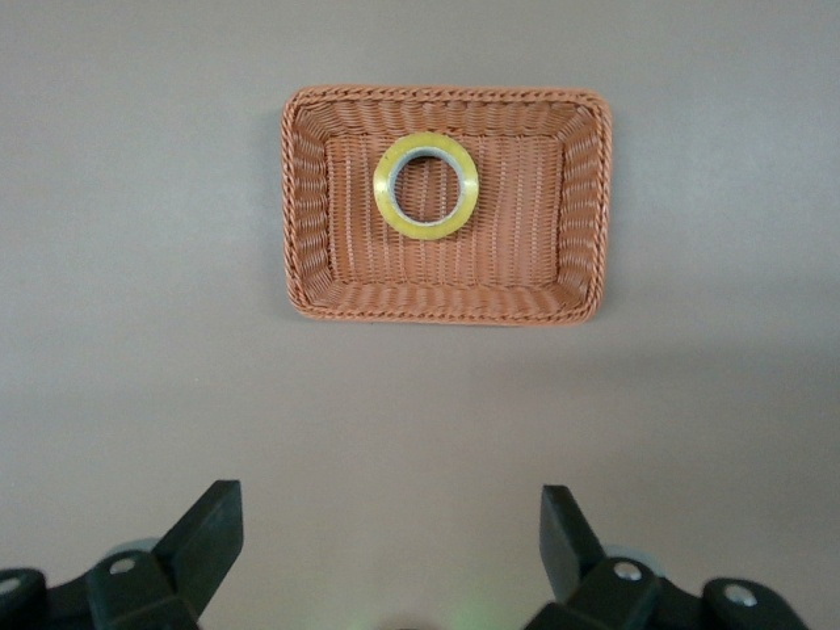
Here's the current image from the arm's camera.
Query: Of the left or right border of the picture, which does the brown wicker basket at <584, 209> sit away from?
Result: left
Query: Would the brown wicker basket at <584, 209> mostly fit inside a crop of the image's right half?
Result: yes
